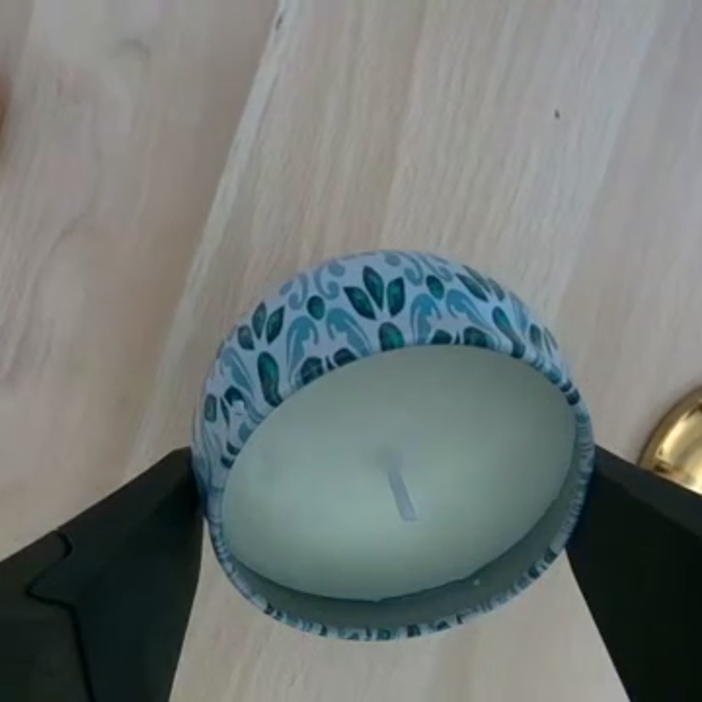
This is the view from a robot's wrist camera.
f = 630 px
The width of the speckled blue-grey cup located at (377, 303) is 2.1 in.
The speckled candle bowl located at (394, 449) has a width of 2.1 in.
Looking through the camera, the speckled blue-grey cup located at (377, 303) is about 3.3 in away.
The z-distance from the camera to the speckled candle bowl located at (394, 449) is 3.8 in.
